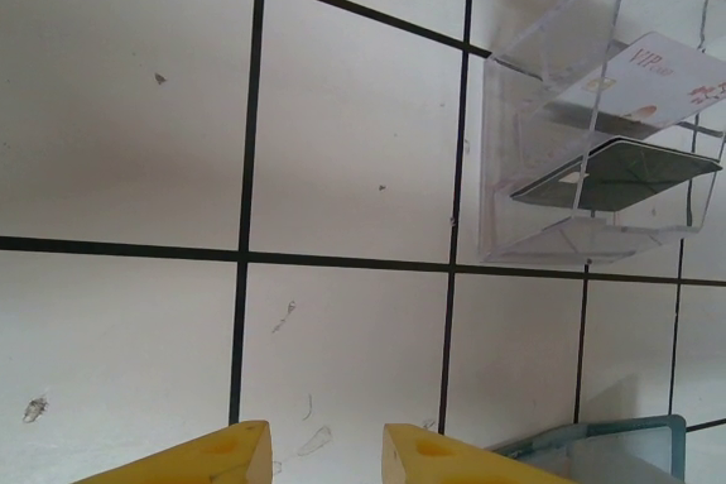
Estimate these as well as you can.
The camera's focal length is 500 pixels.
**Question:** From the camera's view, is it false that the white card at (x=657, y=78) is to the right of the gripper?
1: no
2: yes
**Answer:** 1

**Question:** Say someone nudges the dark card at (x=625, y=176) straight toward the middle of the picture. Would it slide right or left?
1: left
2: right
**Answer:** 1

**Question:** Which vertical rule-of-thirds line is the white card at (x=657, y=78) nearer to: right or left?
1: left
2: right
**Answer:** 2

